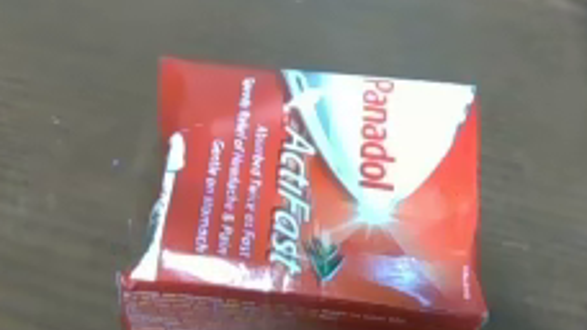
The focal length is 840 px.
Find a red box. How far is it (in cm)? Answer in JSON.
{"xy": [310, 259], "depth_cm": 19.1}
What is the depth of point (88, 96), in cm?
25.2
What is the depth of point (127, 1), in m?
0.275
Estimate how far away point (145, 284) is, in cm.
18.6
